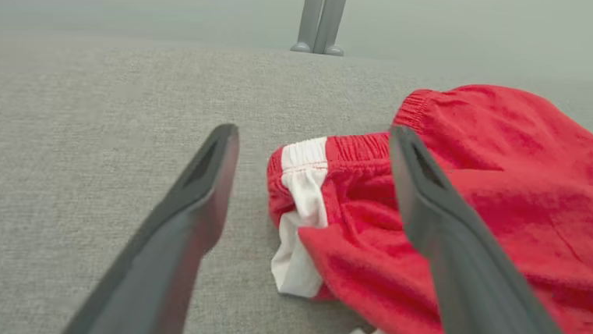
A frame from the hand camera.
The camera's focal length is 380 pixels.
Note to self: check how much farther the point at (x=72, y=24) is from the camera than the point at (x=379, y=250). (in mm) A rough figure will do. Just the number.
Answer:
459
Note to self: check how much farther the point at (x=14, y=44) is from the camera than the garment at (x=506, y=199). (in mm) A rough figure will do. Just the number.
Answer:
134
Note to self: check how much farther the point at (x=8, y=15) is from the camera than the point at (x=545, y=197). (in mm) A rough figure will do. Just the number.
Answer:
418
